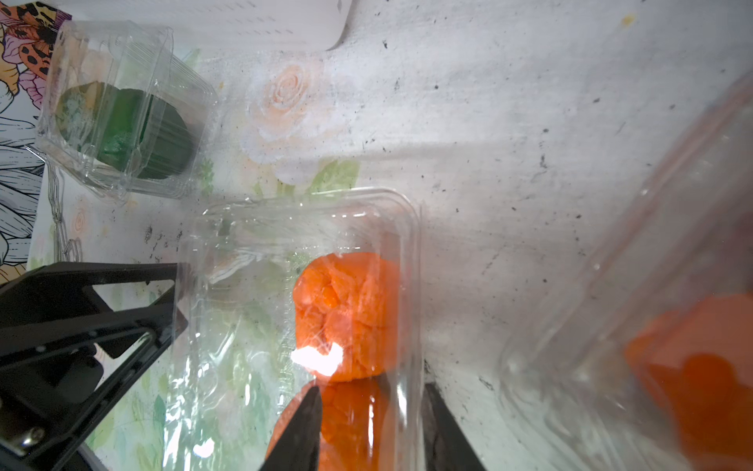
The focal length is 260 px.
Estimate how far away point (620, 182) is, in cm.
12.1
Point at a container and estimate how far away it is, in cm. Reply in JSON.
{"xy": [126, 105], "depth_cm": 21.7}
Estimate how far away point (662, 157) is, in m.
0.115
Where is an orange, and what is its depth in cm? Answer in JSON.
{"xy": [346, 288], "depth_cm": 13.4}
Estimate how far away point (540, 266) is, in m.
0.131
